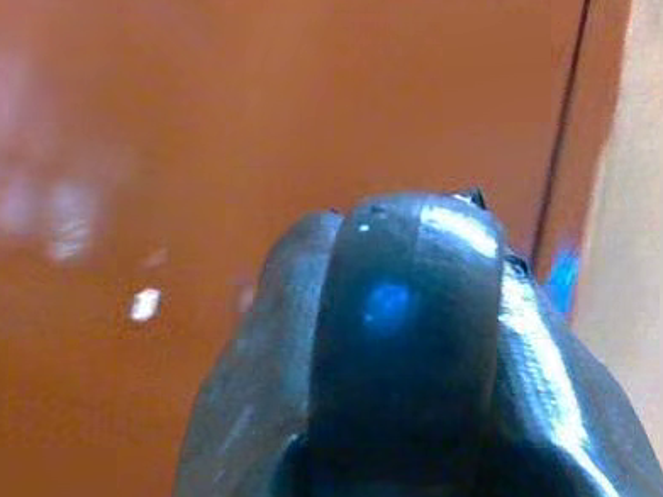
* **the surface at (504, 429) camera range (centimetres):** 6.1
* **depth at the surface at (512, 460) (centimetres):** 6.0
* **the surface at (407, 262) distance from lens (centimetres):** 6.0
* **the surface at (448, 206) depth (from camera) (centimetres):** 6.6
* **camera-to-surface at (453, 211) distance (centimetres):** 6.6
